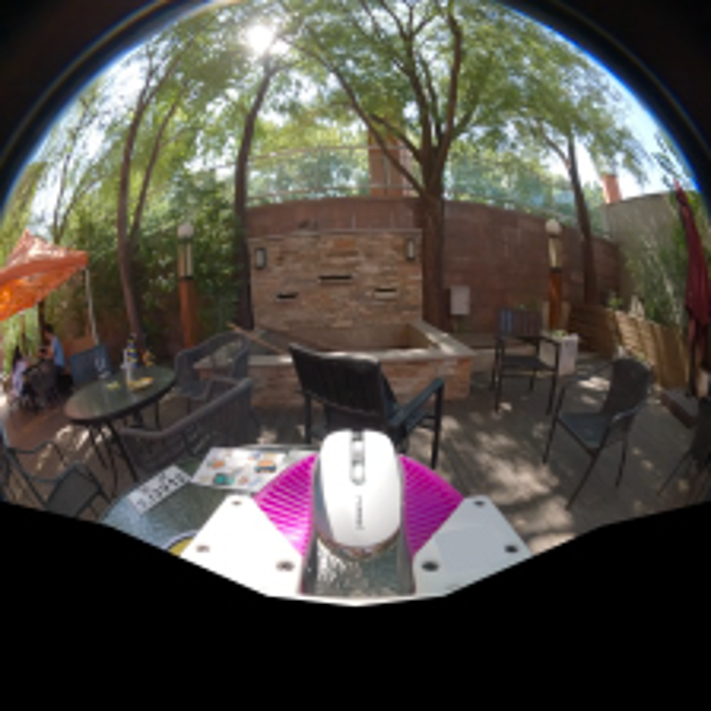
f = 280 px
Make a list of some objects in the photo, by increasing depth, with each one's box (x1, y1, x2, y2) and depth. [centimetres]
- printed paper menu: [190, 448, 286, 492], 56.6 cm
- black outdoor chair: [117, 378, 254, 479], 85.9 cm
- black outdoor chair: [289, 343, 444, 470], 104.7 cm
- black outdoor chair: [492, 308, 562, 413], 239.6 cm
- black outdoor chair: [175, 333, 251, 413], 249.6 cm
- white planter box: [540, 333, 578, 375], 268.2 cm
- wooden lamp post: [178, 222, 197, 349], 277.0 cm
- wooden lamp post: [546, 219, 562, 330], 293.6 cm

